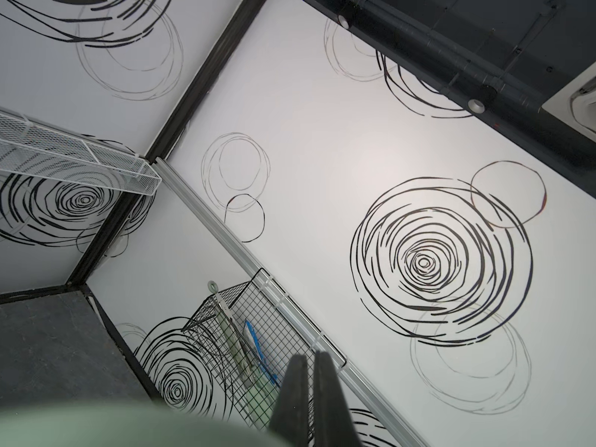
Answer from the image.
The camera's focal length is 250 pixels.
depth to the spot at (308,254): 578 millimeters
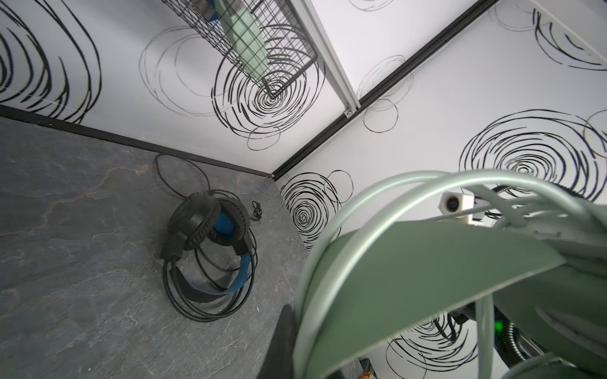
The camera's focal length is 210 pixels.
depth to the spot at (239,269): 467 millimeters
